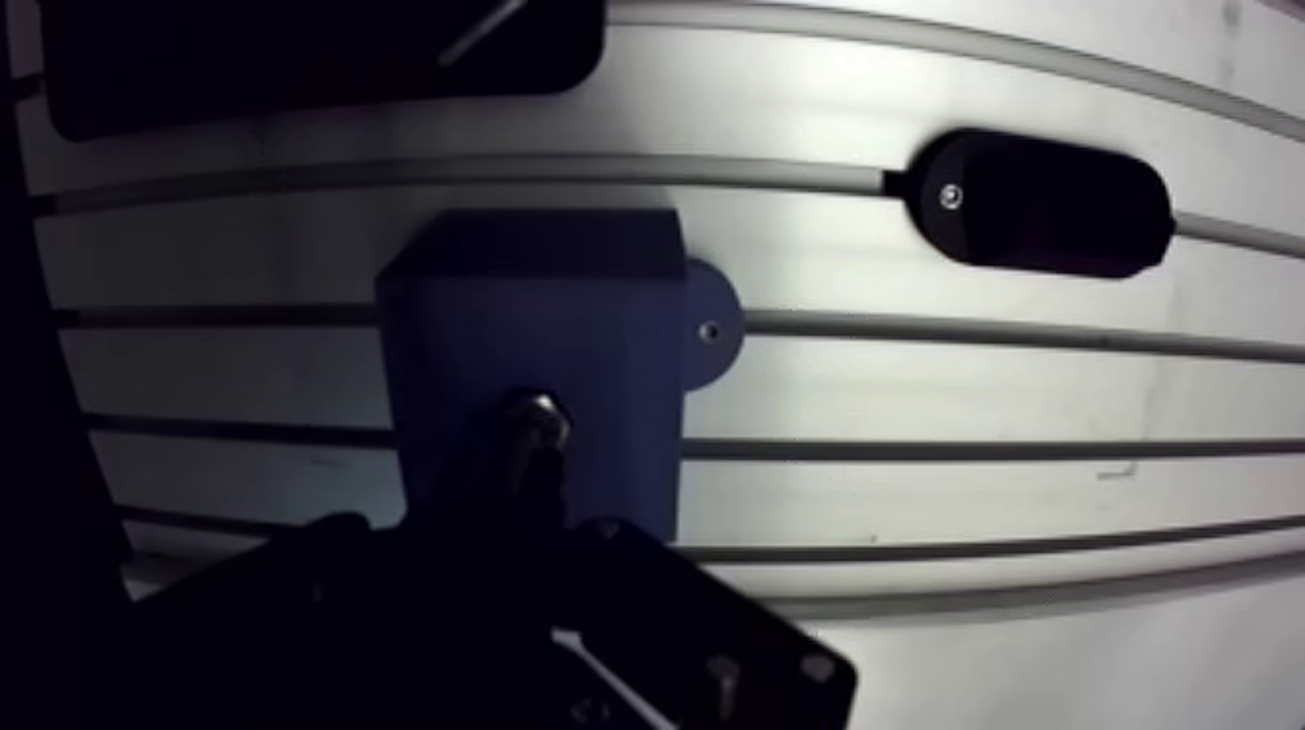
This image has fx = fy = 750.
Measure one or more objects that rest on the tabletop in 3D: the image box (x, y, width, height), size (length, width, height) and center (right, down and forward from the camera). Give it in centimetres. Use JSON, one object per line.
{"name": "black oval plastic part", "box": [891, 130, 284, 148], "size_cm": [9.3, 4.1, 3.7], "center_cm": [12.7, -5.1, 21.0]}

